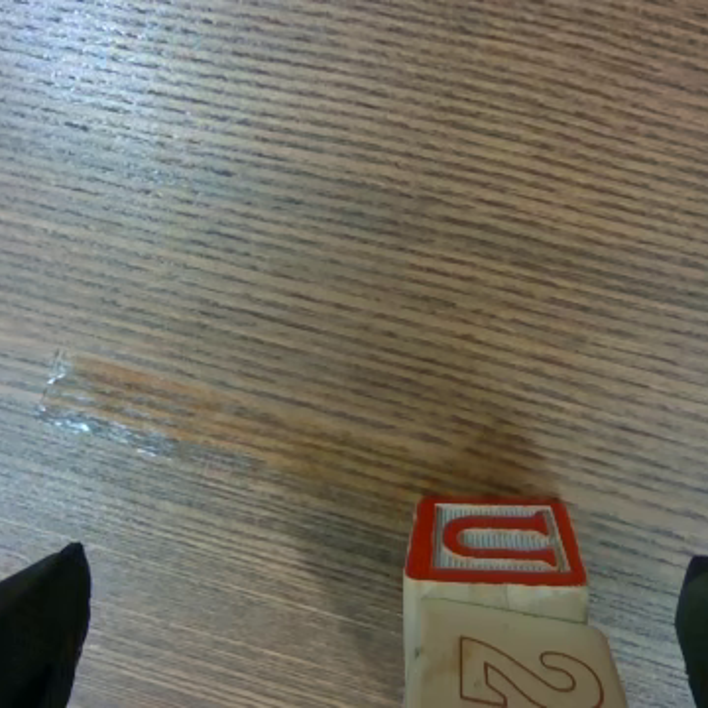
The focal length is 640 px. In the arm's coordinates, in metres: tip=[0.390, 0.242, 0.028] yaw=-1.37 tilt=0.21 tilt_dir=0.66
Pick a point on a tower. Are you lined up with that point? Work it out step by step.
Tower: at (492, 545)
Where the gripper would land: (401, 478)
Offset right in the image ≈ 0.017 m
Offset up in the image ≈ -0.005 m
Image right, in the arm's axes = (cos(yaw), sin(yaw)) = (cos(-1.37), sin(-1.37)) = (0.199, -0.980)
Image up, in the arm's axes = (-sin(yaw), cos(yaw)) = (0.980, 0.199)
Move = offset right * image right + offset up * image up = 0.017 * (0.199, -0.980) + (-0.005) * (0.980, 0.199) = (-0.002, -0.018) m
Goal = tip + move = (0.390, 0.242) + (-0.002, -0.018) = (0.388, 0.224) m
Distance to move = sqrt((-0.002)^2 + (-0.018)^2) = 0.018 m
Lined up (within 0.02 m)? 0.018 < 0.02, so yes
